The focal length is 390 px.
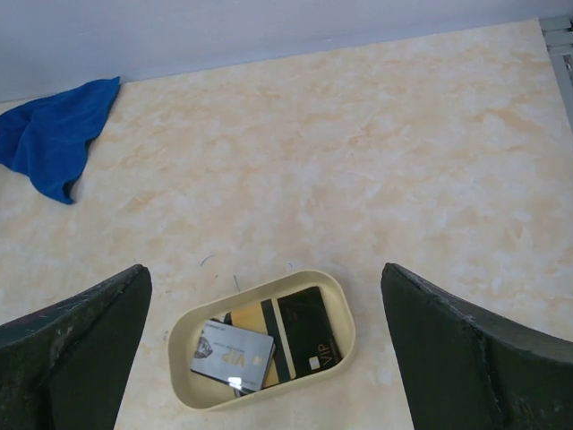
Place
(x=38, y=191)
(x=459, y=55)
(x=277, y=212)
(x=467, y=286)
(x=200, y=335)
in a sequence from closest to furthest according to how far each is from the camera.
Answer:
(x=467, y=286), (x=200, y=335), (x=277, y=212), (x=459, y=55), (x=38, y=191)

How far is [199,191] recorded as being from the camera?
53.0cm

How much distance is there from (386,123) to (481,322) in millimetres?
448

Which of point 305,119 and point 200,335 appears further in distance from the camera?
point 305,119

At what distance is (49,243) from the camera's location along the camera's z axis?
0.556 m

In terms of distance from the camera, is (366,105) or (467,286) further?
(366,105)

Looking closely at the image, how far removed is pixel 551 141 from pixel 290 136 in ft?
1.013

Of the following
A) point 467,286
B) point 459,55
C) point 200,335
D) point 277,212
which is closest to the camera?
point 467,286

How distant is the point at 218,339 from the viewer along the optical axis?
0.417 metres

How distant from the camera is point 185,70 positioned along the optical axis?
2.196 ft

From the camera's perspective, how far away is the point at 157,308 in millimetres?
461

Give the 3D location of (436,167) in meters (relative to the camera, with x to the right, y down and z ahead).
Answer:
(0.176, -0.056, 0.458)

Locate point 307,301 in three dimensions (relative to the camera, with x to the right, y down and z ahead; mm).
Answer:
(22, 92, 414)

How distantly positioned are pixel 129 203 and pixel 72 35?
0.316 meters

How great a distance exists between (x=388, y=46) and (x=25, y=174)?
616 mm

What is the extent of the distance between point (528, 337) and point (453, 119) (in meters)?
0.453

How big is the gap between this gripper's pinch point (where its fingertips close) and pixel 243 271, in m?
0.314

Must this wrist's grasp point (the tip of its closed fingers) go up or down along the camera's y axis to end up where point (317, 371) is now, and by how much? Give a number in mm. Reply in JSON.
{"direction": "down", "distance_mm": 131}

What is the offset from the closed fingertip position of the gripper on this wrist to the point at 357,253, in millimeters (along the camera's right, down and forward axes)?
(87, 21, 283)

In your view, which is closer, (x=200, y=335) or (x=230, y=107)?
(x=200, y=335)

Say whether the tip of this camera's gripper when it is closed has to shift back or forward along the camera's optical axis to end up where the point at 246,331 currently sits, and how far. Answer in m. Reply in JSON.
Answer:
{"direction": "forward", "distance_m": 0.263}

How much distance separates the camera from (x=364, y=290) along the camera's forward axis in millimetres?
410

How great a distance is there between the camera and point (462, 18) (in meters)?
0.544

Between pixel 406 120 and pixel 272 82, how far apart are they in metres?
0.216

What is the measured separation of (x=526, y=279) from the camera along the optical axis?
376mm

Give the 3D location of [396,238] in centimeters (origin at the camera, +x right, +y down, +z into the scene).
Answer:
(12.0, 2.6, 42.8)

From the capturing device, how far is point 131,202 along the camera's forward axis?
21.70 inches
